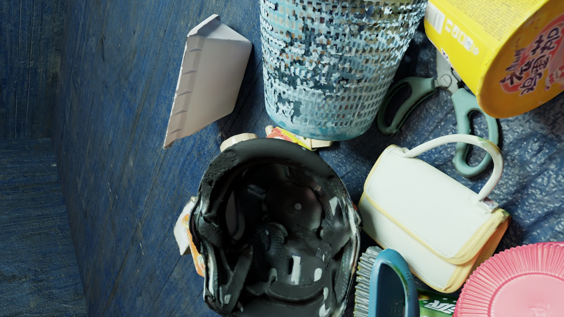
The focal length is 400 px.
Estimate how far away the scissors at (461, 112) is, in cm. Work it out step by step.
Edge pixels: (399, 80), (478, 175)
Actual span across the line of sight ≈ 15.3 cm
Span in the image = √((478 − 399)² + (175 − 80)²) = 124 px
Distance from the camera = focal length × actual span / span in the image = 400 × 15.3 / 124 = 49.4 cm
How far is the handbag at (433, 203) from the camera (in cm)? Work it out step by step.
Edge pixels: (448, 134), (447, 293)
Actual span across the line of sight ≈ 18.6 cm
Span in the image = √((448 − 447)² + (293 − 134)²) = 159 px
Distance from the camera = focal length × actual span / span in the image = 400 × 18.6 / 159 = 46.8 cm
